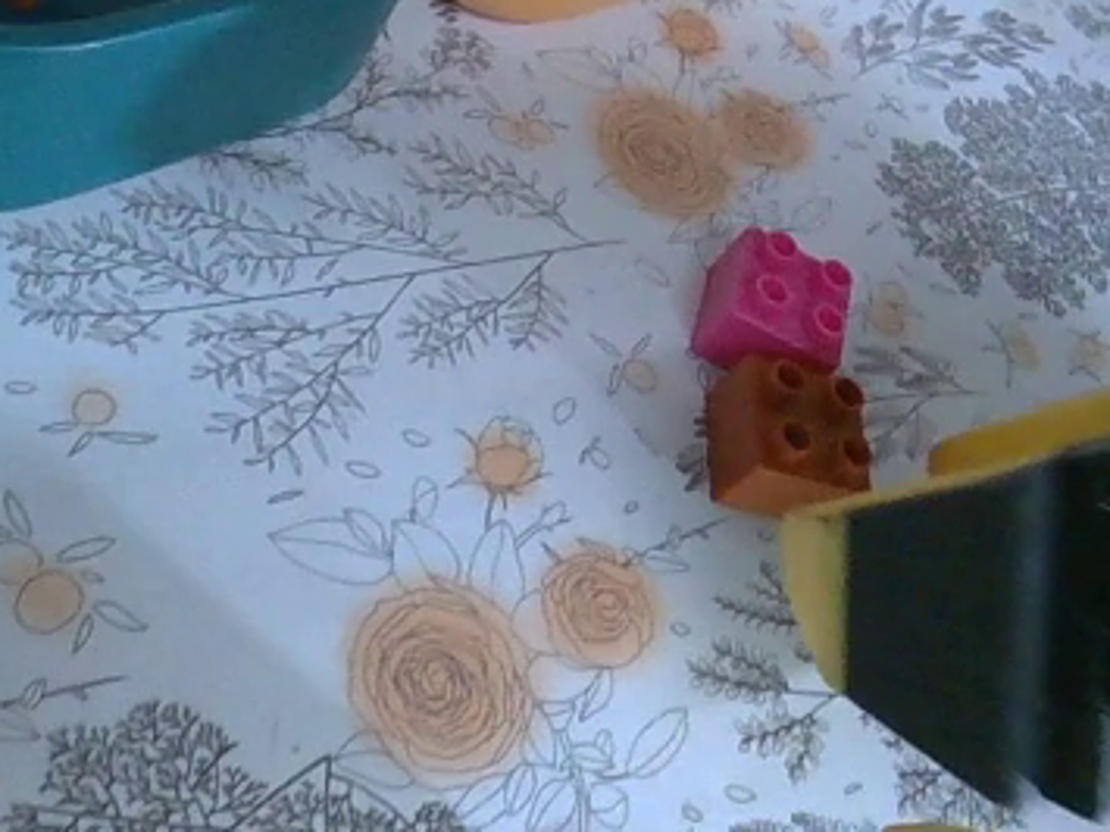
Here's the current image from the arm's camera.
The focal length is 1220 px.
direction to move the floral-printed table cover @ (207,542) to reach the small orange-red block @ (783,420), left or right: right
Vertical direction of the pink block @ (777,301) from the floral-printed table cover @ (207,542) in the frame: up
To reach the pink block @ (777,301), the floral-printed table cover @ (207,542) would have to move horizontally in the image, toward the right.
